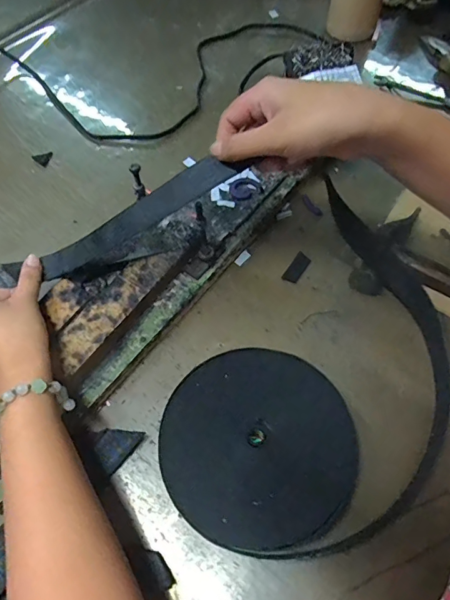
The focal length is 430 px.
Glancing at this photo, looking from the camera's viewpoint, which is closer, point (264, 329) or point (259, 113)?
point (259, 113)

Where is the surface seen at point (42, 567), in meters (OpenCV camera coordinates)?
(-0.098, 0.144, 0.229)

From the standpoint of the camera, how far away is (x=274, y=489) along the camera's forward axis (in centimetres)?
32.4

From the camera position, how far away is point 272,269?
1.500ft

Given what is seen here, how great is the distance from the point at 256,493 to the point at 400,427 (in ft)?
0.471

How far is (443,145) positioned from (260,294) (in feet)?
0.718

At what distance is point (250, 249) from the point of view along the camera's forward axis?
464 millimetres

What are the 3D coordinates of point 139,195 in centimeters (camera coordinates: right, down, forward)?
(-8.4, -10.2, 41.7)

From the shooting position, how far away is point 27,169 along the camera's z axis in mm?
545

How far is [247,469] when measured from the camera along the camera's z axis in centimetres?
33.2

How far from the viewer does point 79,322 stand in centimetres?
38.0

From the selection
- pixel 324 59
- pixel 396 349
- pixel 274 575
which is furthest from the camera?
pixel 324 59

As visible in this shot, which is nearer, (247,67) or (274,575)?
(274,575)

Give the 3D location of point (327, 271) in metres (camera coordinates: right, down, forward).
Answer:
(0.108, -0.030, 0.453)

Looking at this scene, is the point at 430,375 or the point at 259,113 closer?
the point at 259,113

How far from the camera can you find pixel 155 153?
0.556m

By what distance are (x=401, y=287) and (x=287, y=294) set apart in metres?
0.111

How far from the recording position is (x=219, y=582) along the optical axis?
317 mm

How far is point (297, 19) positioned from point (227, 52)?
0.196 metres

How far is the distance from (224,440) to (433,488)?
174 millimetres

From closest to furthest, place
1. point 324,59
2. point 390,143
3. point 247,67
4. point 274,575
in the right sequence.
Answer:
point 390,143, point 274,575, point 324,59, point 247,67

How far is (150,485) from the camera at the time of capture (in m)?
0.350

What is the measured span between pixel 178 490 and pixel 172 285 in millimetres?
188
